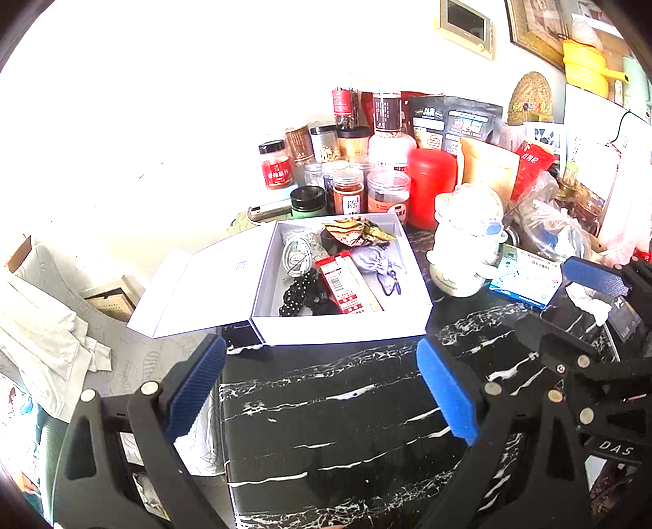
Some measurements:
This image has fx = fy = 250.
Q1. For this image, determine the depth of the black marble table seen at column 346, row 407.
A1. I'd say 0.257 m.

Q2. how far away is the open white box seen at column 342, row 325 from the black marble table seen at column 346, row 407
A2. They're about 0.102 m apart.

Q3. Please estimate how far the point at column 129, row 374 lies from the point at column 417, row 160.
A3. roughly 0.950 m

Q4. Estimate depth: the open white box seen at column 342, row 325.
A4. Depth: 0.301 m.

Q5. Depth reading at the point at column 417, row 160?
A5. Maybe 0.425 m.

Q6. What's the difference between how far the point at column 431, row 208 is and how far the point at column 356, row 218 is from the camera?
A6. That's about 0.067 m.

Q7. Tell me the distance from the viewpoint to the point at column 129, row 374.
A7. That's 0.543 m.

